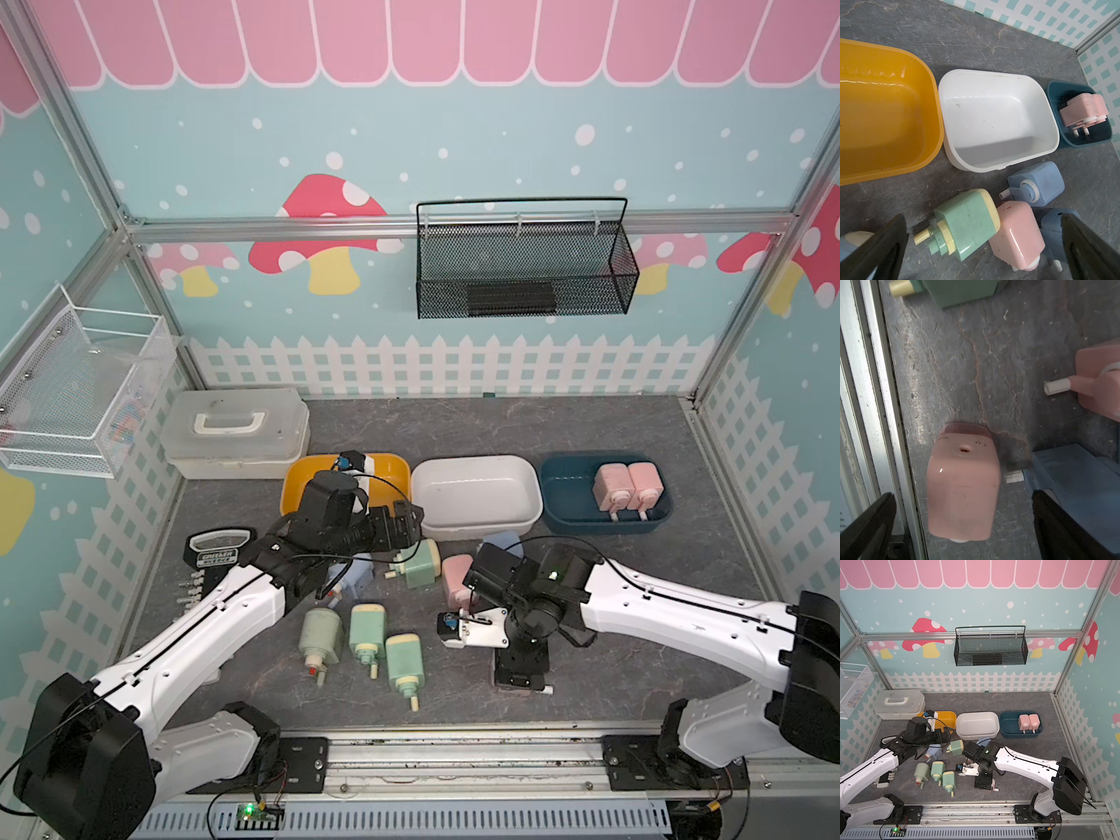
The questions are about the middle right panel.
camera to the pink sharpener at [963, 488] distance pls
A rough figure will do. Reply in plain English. Close to 4 inches.
